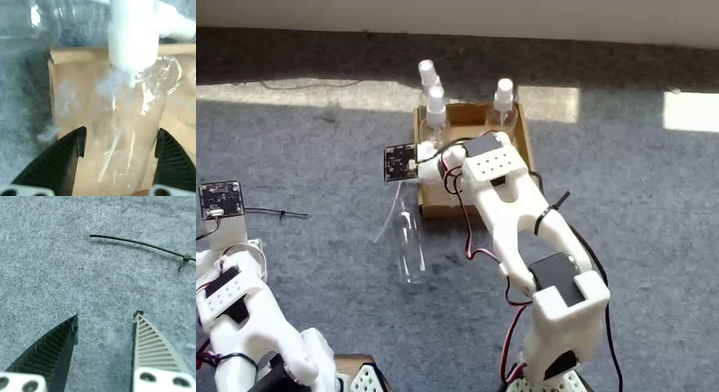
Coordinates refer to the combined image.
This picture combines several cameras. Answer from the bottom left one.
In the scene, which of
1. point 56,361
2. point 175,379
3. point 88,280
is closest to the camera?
point 175,379

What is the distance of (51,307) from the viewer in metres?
0.161

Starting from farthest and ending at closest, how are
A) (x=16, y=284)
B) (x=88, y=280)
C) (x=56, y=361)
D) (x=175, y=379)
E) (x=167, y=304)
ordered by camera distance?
(x=16, y=284)
(x=88, y=280)
(x=167, y=304)
(x=56, y=361)
(x=175, y=379)

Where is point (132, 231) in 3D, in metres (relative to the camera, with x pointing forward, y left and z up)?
(0.150, -0.027, 0.050)

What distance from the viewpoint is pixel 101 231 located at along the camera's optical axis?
15.8cm

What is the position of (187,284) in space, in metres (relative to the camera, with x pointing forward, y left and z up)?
(0.132, -0.061, 0.006)

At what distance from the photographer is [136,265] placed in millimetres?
145

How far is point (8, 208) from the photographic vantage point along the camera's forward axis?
19.6 cm

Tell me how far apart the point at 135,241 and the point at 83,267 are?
47mm

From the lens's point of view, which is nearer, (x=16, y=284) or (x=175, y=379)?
(x=175, y=379)

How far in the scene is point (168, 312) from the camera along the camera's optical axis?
133 mm

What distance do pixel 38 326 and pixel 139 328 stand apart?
0.094 metres

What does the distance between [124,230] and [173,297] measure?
6.5cm

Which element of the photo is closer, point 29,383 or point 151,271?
point 29,383

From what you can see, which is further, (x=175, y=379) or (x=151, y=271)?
(x=151, y=271)

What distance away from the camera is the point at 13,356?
16.5cm

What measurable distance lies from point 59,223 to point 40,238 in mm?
24

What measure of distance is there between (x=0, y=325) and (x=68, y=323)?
3.64 inches

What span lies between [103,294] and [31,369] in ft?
0.270

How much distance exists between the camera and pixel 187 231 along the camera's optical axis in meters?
0.138

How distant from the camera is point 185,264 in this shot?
0.442 feet

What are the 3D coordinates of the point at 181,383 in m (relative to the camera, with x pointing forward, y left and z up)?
(0.071, -0.031, -0.033)

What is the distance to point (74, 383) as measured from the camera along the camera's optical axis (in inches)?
5.69
